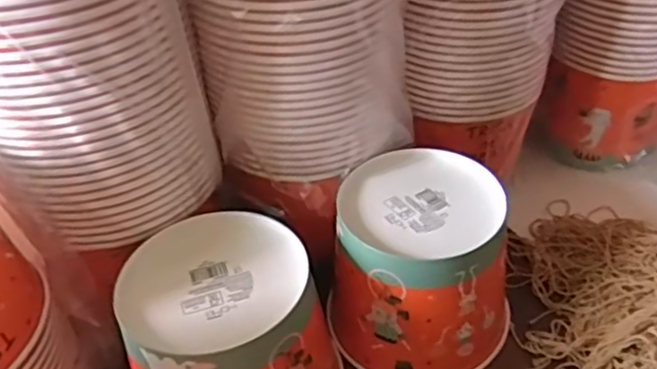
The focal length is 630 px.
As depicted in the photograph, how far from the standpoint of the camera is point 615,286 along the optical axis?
529 millimetres

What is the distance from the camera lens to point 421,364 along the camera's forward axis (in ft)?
1.621

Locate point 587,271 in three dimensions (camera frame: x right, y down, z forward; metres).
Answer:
(0.236, 0.080, 0.552)

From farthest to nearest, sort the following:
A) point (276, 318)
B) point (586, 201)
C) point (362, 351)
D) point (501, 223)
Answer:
point (586, 201) → point (362, 351) → point (501, 223) → point (276, 318)

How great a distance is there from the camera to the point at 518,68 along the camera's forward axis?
534mm

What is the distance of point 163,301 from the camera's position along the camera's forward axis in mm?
437

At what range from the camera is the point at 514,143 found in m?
0.614

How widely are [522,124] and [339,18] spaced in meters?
0.258

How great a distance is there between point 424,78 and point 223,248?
22.5cm

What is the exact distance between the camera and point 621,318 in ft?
1.619

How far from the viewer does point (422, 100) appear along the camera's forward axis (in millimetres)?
557

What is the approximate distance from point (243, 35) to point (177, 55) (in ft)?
0.149

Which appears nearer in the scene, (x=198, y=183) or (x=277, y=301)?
(x=277, y=301)

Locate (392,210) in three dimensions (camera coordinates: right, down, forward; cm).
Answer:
(5.1, 2.1, 49.2)

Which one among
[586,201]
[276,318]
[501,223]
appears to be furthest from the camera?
[586,201]

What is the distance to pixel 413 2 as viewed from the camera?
500mm

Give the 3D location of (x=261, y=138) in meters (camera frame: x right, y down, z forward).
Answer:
(-0.049, -0.034, 0.482)

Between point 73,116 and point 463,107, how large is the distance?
31.8cm

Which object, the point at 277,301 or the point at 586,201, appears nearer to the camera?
the point at 277,301

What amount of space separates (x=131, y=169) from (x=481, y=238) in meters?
0.249

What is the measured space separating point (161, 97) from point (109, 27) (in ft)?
0.201

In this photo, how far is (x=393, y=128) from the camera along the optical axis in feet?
1.666

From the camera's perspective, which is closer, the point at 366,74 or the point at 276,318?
the point at 276,318
